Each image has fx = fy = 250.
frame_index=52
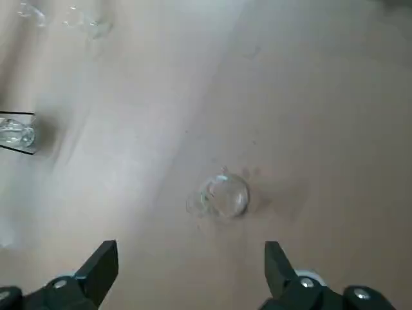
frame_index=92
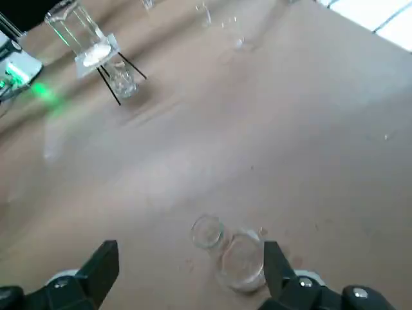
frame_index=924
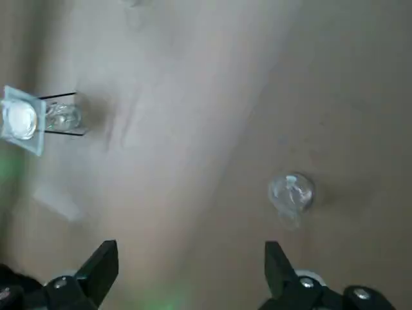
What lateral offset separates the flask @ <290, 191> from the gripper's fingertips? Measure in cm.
18.2 cm to the right
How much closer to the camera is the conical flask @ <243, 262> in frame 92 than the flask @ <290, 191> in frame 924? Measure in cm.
15.1 cm
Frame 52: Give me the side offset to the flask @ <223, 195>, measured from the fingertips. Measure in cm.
4.0 cm to the right
